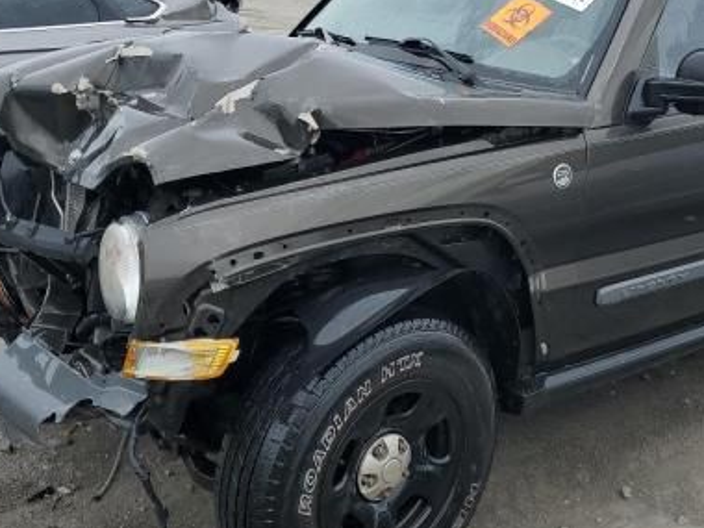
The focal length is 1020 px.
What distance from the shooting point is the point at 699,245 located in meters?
3.30

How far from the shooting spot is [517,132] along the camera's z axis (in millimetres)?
2800

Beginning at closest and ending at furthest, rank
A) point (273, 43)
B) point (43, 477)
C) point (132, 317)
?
point (132, 317), point (273, 43), point (43, 477)

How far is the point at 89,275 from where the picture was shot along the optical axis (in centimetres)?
259

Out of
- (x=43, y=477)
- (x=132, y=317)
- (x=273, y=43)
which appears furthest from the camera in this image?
(x=43, y=477)

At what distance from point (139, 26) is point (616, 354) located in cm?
409

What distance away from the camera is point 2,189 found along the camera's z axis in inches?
118

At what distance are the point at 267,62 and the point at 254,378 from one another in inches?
31.9

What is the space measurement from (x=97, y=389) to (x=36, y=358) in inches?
10.2

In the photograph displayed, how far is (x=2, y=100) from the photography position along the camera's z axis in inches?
113

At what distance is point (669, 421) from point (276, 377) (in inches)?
79.6

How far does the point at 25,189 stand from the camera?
291cm

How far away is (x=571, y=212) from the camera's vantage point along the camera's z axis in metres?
2.90

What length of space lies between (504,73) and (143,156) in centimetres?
126

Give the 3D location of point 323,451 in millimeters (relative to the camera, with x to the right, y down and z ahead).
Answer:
(-67, 448, 2477)

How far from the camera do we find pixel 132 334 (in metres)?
2.35

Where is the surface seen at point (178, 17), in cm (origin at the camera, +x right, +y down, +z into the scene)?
(-107, -153, 639)

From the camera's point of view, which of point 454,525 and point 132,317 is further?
point 454,525

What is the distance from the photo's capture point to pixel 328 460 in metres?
2.50

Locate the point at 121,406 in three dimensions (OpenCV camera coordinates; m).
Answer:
(-0.52, 0.32, 2.40)

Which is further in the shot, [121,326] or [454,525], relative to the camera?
[454,525]

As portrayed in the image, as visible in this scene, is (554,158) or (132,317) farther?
(554,158)

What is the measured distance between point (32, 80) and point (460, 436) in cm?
151
